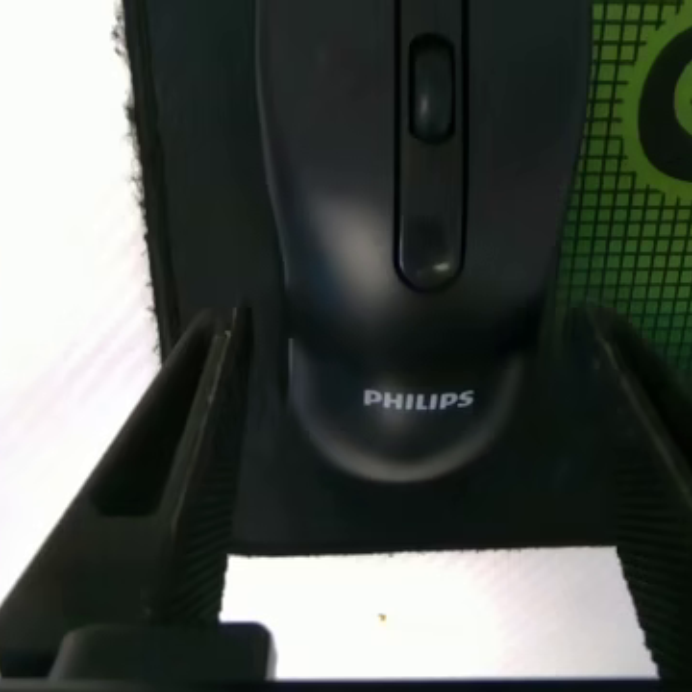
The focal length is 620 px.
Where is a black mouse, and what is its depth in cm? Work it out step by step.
Location: (406, 212)
Endpoints: (281, 241), (558, 241)
Apparent size = 558 - 281 = 277 px
True size ~ 4.8 cm
Distance from the camera = focal length * true size / apparent size = 620 * 4.8 / 277 = 10.7 cm
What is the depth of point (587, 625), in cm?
18.5
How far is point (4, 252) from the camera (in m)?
0.136
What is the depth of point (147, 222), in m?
0.135
